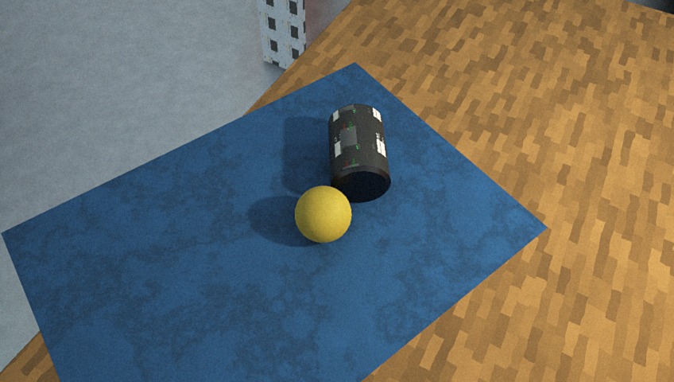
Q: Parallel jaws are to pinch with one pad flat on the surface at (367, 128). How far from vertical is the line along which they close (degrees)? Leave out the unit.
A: 16
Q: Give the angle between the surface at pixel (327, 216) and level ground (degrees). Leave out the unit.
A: 37
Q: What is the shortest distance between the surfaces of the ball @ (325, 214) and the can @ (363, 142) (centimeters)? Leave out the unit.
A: 0.4
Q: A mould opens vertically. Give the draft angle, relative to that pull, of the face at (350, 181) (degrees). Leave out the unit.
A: 0
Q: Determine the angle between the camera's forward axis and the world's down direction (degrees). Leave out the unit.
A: 35
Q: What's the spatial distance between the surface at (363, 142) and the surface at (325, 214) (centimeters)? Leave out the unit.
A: 10.5
